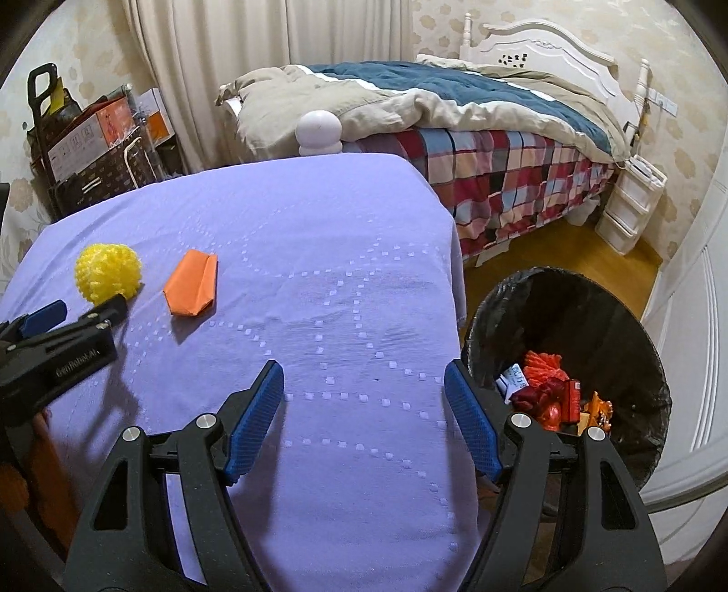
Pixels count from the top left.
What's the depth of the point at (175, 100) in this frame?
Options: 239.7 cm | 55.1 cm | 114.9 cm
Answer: 114.9 cm
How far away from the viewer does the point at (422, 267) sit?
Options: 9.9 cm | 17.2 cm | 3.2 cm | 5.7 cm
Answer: 17.2 cm
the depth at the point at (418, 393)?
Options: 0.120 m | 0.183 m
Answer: 0.120 m
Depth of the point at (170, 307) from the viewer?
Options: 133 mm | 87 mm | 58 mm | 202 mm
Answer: 133 mm
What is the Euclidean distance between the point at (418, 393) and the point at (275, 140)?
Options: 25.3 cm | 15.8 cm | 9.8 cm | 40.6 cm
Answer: 40.6 cm
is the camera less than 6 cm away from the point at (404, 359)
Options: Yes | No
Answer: No
